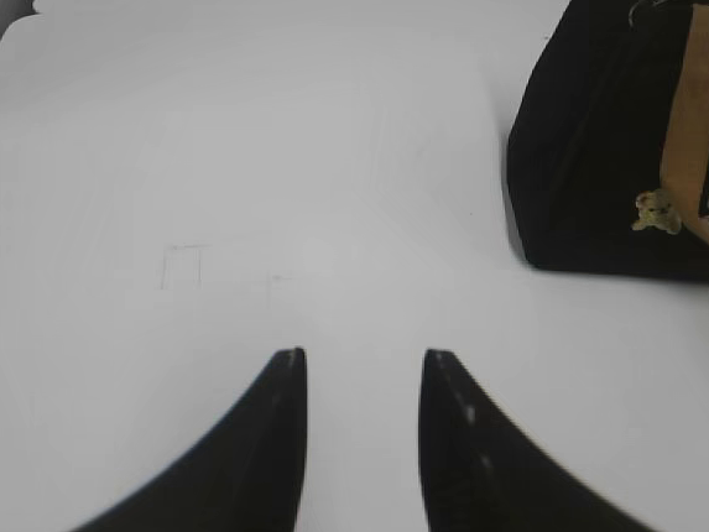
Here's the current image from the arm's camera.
<question>The black bag near [599, 139] - right of the hand or not? Format: JSON</question>
<answer>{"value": true}</answer>
<question>After a 10 inches push forward along its pointing axis, is the end effector still shy of the black bag near [599, 139]? Format: JSON</question>
<answer>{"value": false}</answer>
